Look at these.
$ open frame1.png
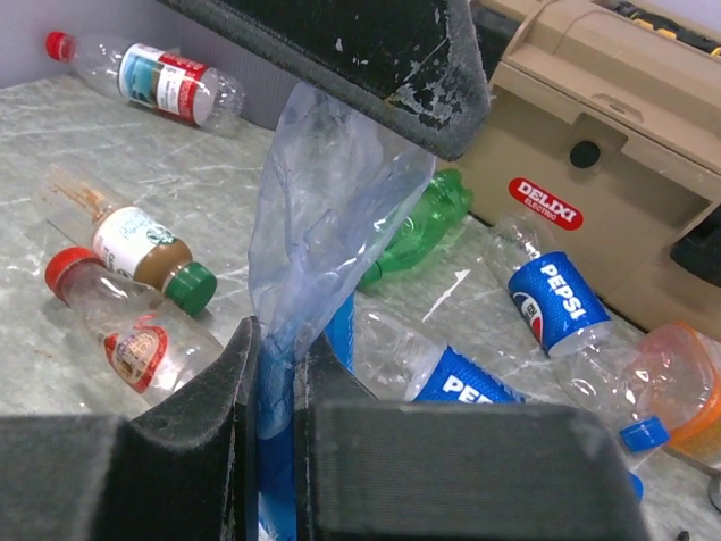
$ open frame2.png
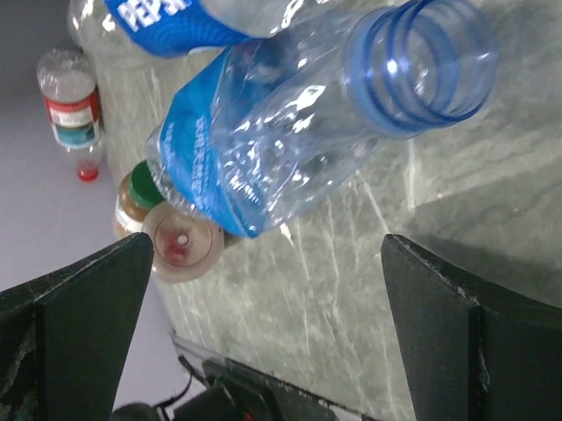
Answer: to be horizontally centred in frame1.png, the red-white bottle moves right.
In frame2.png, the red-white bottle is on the left.
